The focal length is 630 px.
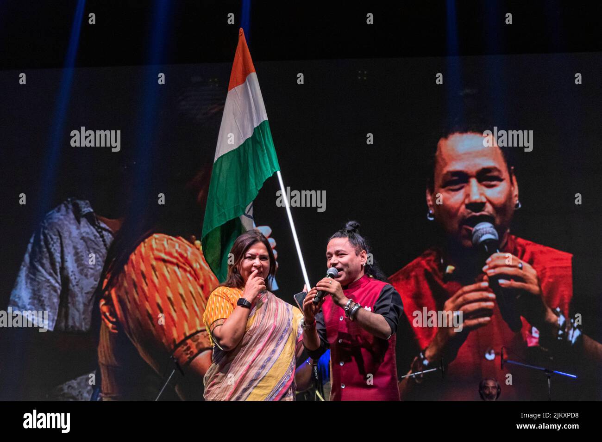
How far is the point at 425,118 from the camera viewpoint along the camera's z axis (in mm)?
4891

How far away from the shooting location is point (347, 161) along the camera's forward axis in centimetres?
494

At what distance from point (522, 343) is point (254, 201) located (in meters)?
2.29

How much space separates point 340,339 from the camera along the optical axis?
2406 millimetres

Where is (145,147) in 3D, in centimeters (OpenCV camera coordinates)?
(-125, -59, 507)

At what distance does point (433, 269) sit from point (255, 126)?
1.83 m

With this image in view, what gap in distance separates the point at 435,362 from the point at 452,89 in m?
2.09

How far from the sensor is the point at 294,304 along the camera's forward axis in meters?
4.91

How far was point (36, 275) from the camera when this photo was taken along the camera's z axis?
16.7 ft

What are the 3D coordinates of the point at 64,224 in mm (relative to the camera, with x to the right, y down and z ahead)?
(-1909, 32, 5102)

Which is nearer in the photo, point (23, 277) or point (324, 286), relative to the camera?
point (324, 286)

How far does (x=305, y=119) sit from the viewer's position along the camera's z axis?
197 inches

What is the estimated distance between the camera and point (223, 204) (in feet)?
12.1

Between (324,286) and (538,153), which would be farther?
(538,153)

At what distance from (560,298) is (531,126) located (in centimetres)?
132

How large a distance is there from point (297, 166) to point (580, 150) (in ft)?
7.09

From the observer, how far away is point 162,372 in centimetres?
488

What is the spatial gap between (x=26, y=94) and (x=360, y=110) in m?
2.77

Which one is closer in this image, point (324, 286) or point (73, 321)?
point (324, 286)

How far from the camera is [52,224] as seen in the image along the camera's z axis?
513cm

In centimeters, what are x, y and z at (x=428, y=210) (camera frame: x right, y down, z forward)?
(97, -8, 484)
